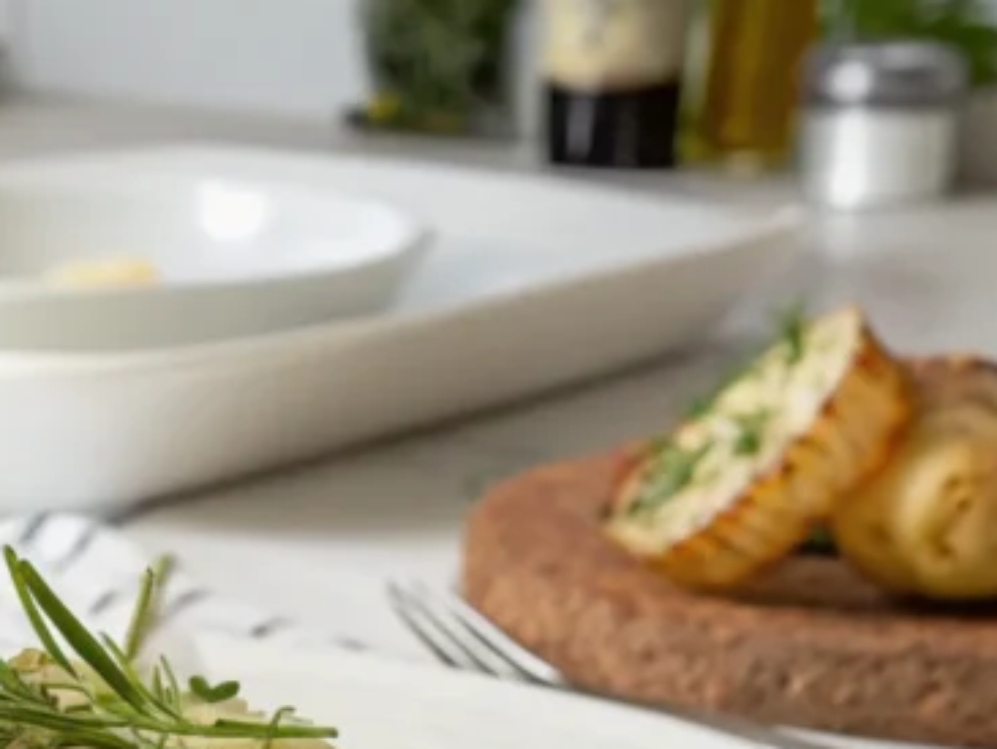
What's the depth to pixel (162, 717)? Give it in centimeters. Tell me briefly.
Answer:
61.6 cm, roughly.
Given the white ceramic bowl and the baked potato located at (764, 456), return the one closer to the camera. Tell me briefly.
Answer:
The baked potato.
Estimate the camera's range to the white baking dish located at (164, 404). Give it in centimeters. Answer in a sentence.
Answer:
The white baking dish located at (164, 404) sits about 92.2 cm away.
